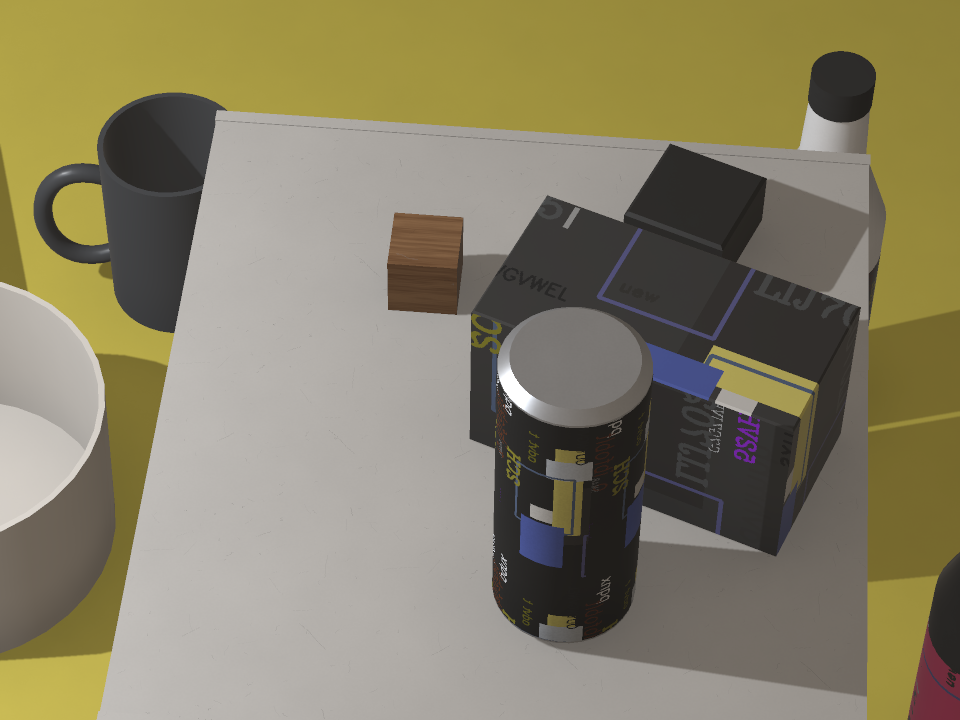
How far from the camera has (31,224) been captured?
5.458 ft

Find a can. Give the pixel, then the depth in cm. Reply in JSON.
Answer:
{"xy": [569, 472], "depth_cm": 104.1}

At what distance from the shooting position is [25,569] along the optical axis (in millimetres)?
1443

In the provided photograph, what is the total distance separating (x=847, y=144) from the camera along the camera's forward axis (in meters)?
1.43

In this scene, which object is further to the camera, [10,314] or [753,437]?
[10,314]

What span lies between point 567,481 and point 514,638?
0.10m

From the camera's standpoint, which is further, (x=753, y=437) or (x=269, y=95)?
(x=269, y=95)

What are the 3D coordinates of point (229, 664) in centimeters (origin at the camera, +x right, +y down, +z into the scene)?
(-9.1, 11.1, 111.6)

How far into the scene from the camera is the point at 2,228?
1.66 metres

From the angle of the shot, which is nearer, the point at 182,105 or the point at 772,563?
the point at 772,563

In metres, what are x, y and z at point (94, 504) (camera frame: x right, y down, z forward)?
(-0.185, 0.069, 1.469)

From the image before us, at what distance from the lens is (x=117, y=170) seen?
1.59 meters

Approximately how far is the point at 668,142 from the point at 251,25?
1.744 feet

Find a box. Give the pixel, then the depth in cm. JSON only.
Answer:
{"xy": [712, 358], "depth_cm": 111.3}

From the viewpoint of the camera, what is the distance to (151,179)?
162.2cm

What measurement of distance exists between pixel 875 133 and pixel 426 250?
0.57m

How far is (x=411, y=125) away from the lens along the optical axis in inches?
50.93

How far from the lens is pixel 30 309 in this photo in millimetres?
1509

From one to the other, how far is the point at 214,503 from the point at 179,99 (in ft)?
1.52
